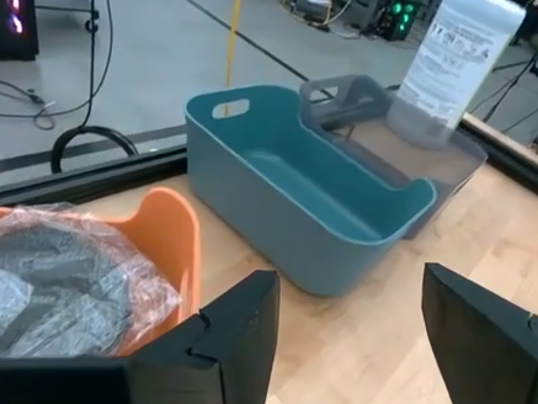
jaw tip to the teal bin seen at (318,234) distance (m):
0.155
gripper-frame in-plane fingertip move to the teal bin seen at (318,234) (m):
left: 0.007, down: 0.052
